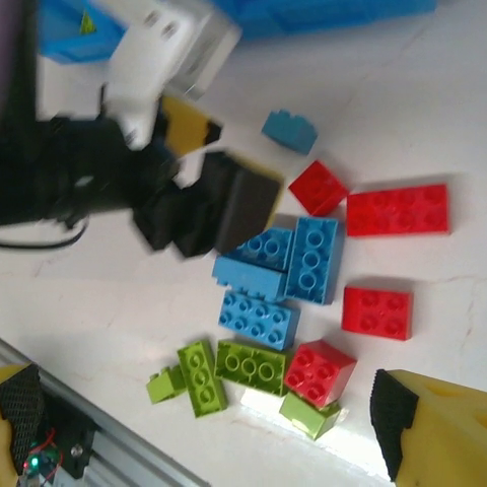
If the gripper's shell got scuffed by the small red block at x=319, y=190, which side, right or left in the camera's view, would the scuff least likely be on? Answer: left
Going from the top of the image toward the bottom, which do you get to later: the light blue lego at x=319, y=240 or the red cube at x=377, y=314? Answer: the red cube
